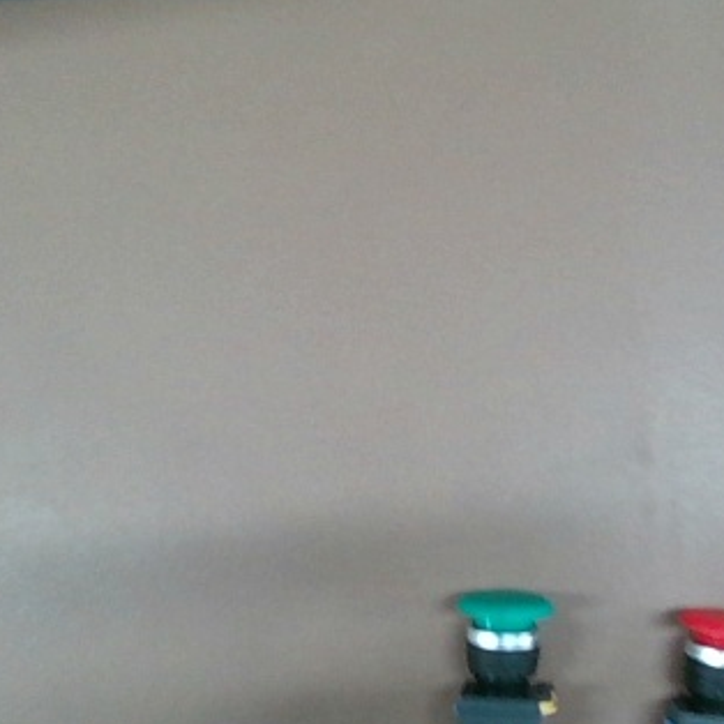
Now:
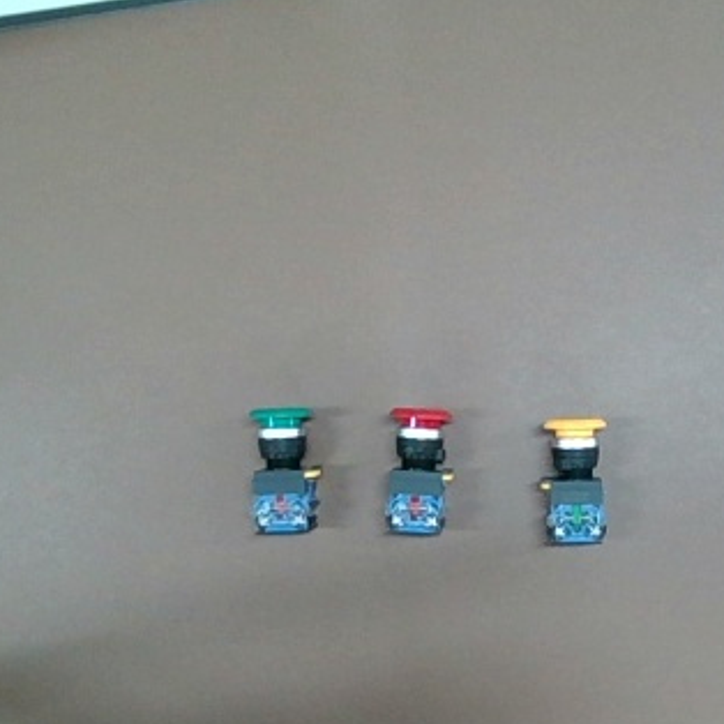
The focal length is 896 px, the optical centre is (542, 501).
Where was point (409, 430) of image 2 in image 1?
[709, 651]
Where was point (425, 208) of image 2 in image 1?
out of view
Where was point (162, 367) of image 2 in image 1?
[314, 513]
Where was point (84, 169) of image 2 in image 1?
[222, 204]
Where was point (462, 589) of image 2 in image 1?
out of view
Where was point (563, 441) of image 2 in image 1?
out of view
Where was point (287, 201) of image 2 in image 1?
[528, 275]
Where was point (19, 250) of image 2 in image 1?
[112, 318]
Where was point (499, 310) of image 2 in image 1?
out of view
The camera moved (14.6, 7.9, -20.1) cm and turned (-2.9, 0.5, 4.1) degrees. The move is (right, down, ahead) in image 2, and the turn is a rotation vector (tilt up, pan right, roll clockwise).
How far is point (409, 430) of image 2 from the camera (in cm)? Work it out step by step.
Match in image 1: (709, 651)
Lens distortion: small
Without the rotation = (709, 651) rotated by (2.9, -0.5, -4.1) degrees = (708, 593)
Shift in x = 708 - 409 = 299 px
Pixels from centre = 708 - 542 = 166 px
Depth = (focal length * move right - pixels from centre * move ahead) / shift = (896 * 14.6 - 166 * (-20.1)) / 299 = (13081.6 - (-3336.6)) / 299 = 16418.2 / 299 = 54.9 cm
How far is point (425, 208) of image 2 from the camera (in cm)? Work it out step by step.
Match in image 1: out of view, so can't triangulate
Depth ~ 56.4 cm
